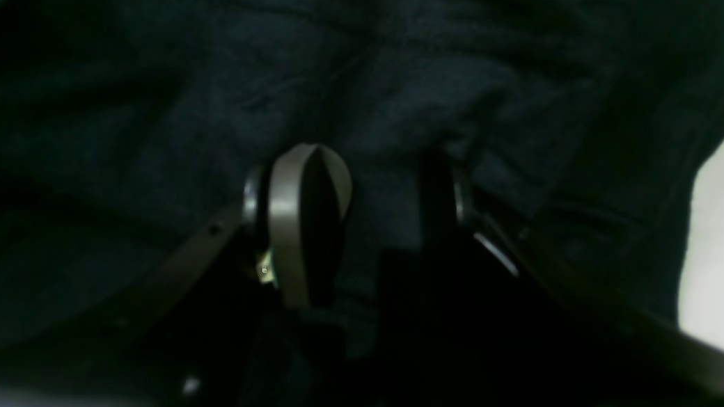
viewer distance to the T-shirt at (196, 76): 12.6 cm.
camera depth of the spot at (17, 280): 12.8 cm.
the spot at (68, 295) depth value: 12.7 cm.
